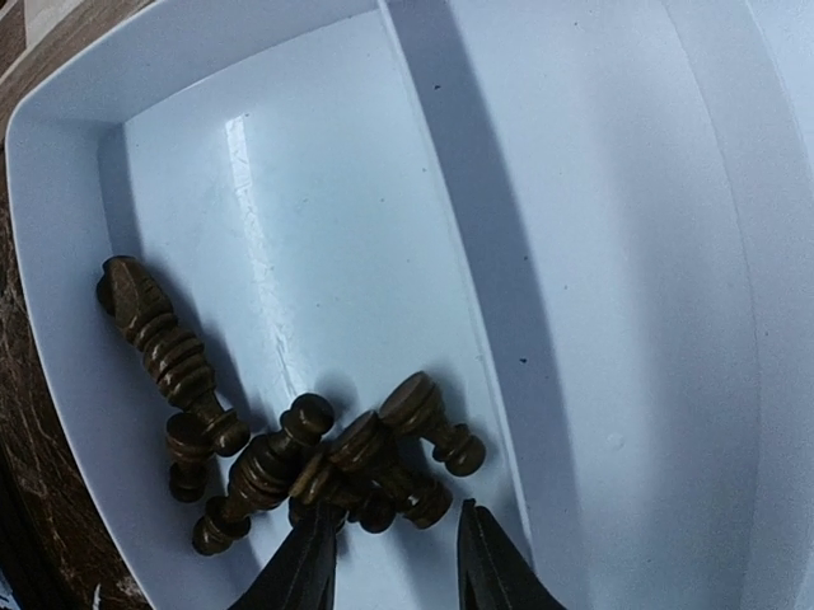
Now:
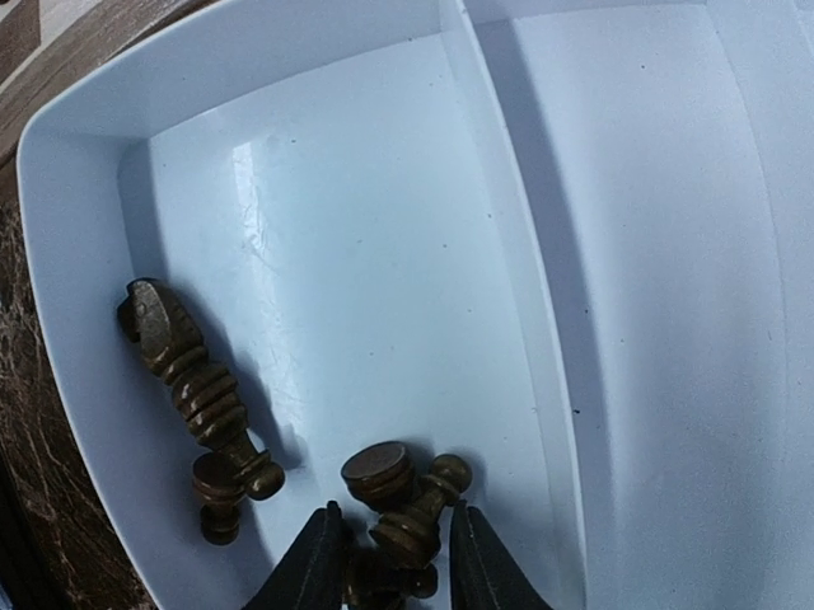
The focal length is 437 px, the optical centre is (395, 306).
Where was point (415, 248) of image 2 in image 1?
[357, 204]
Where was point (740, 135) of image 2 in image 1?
[683, 83]
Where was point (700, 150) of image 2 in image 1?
[638, 99]
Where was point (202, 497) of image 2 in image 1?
[174, 454]
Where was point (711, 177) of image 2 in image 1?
[652, 124]
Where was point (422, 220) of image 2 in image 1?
[363, 178]
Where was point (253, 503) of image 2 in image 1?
[219, 460]
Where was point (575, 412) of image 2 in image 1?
[524, 360]
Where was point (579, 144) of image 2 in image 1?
[511, 99]
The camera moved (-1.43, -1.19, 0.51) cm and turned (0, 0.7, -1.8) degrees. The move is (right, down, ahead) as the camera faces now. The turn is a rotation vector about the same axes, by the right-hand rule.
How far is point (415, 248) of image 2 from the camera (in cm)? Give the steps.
In image 1: (357, 204)
Lens distortion: small
With the camera's turn undone = (357, 204) rotated by (0, -0.7, 1.8) degrees = (355, 203)
Disparity in x = 355 - 415 = -60 px
Pixels from centre = 355 - 395 = -40 px
Depth = (focal length × move right - pixels from centre × move ahead) / disparity = (437 × (-1.43) - (-40) × 0.51) / (-60) = (-624.91 - (-20.4)) / (-60) = -604.51 / (-60) = 10.1 cm
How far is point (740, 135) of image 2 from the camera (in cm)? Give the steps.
In image 1: (683, 83)
Lens distortion: too large to triangulate
Depth by eye ≈ 8.6 cm
